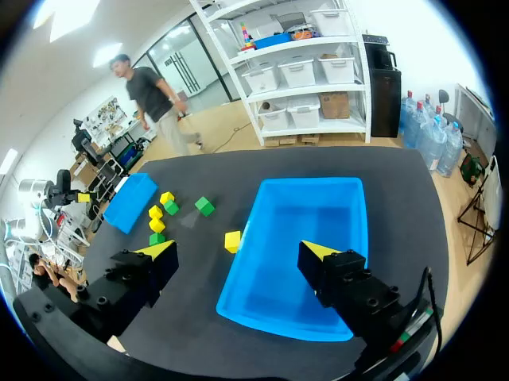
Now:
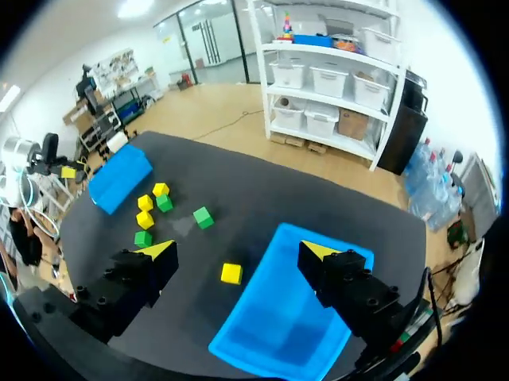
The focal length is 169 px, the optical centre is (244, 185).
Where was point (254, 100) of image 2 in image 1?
[241, 115]
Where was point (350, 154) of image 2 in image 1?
[342, 134]
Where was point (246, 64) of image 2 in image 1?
[224, 84]
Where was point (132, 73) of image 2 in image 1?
[121, 120]
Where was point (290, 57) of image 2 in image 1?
[259, 63]
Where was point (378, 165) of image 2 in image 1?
[373, 135]
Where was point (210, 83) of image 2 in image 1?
[197, 112]
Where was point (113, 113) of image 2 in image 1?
[113, 161]
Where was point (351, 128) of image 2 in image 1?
[335, 110]
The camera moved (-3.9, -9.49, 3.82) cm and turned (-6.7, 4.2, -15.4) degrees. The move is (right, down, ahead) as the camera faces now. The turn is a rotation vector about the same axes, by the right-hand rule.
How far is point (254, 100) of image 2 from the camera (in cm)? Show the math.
Match in image 1: (241, 115)
Lens distortion: too large to triangulate
Depth by eye ≈ 235.1 cm
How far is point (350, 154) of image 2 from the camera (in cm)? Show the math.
Match in image 1: (342, 134)
Lens distortion: too large to triangulate
Depth by eye ≈ 137.6 cm
